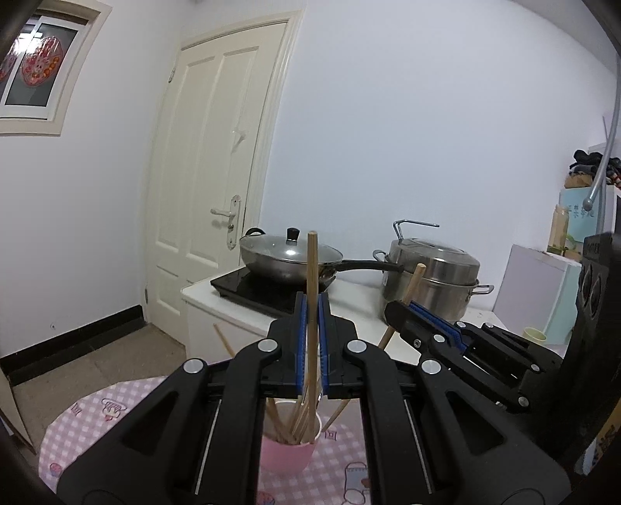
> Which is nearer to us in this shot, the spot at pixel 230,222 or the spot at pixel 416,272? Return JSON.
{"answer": "spot at pixel 416,272"}
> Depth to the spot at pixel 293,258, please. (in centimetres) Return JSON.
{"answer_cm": 64}
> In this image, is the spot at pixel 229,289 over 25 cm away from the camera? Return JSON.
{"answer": true}
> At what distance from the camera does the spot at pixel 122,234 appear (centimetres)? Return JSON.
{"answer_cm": 121}
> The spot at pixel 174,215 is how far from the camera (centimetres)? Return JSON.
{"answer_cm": 121}
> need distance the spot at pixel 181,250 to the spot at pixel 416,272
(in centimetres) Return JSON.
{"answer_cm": 134}
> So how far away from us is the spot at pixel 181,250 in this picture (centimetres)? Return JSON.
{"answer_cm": 122}
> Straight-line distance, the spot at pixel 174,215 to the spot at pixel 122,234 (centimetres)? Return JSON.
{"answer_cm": 47}
